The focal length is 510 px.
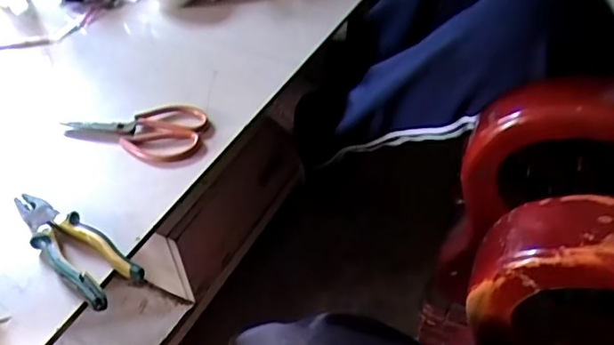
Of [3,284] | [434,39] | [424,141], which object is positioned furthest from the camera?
[424,141]

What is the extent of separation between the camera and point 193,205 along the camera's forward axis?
33.08 inches

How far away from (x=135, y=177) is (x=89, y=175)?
5.6cm

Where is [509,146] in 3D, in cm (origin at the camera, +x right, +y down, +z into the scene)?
(21.9, -2.8, 55.5)

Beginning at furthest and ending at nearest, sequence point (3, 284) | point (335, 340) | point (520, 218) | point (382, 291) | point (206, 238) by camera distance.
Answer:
1. point (382, 291)
2. point (206, 238)
3. point (3, 284)
4. point (520, 218)
5. point (335, 340)

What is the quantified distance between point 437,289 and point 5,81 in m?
0.955

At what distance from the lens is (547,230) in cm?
44.0

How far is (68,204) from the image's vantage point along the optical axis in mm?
595

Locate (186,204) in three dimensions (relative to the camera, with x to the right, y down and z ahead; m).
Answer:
(-0.192, 0.052, 0.819)

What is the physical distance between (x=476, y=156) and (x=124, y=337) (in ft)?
2.081

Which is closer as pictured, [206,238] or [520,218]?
[520,218]

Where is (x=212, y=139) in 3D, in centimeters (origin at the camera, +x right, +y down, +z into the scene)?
(-12.9, -4.5, 69.7)

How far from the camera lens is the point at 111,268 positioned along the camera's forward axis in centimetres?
54.1

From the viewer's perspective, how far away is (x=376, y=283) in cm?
101.6

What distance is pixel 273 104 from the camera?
91.9cm

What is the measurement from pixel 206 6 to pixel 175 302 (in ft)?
1.887

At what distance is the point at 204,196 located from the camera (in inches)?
34.62

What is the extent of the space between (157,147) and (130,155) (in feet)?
0.118

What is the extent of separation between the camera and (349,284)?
103.1 cm

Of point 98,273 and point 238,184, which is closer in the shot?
point 98,273

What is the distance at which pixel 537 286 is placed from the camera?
0.441 meters

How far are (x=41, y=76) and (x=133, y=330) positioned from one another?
0.573m

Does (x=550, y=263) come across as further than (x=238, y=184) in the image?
No
